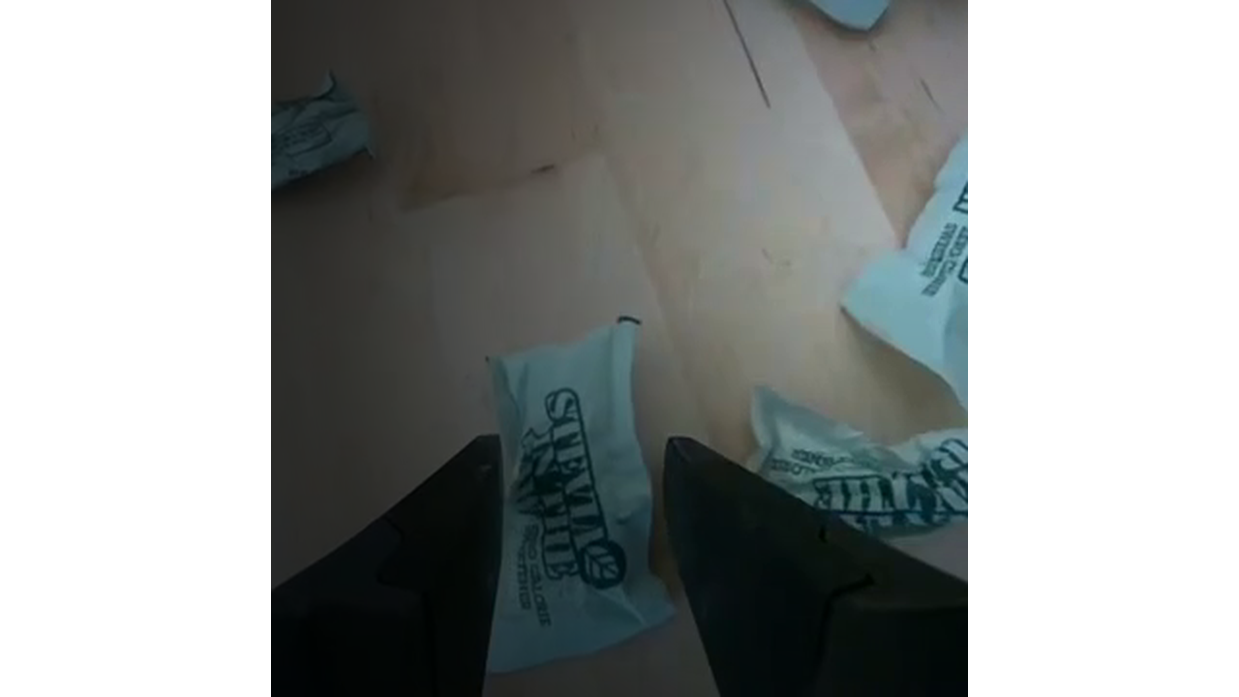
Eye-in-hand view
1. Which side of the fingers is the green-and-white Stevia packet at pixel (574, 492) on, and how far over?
left by 0.3 centimetres
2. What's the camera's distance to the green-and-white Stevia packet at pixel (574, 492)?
10.0 centimetres
